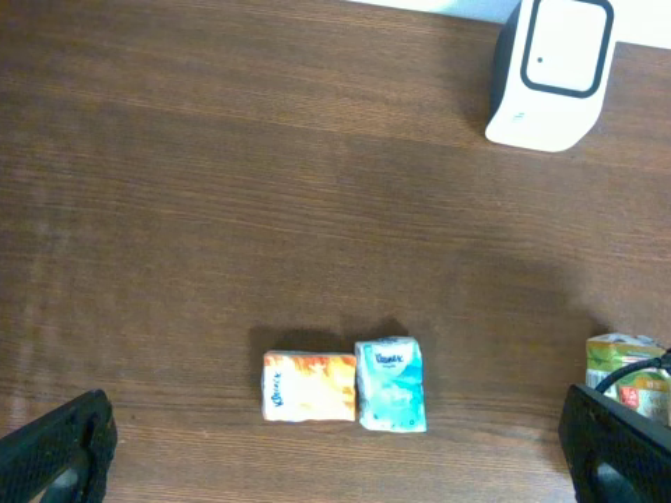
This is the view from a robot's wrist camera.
side offset the small teal packet at pixel <387, 356> ... 1.5 inches to the right.
fingertip plane to the small teal packet at pixel <387, 356> ... 8.8 inches.
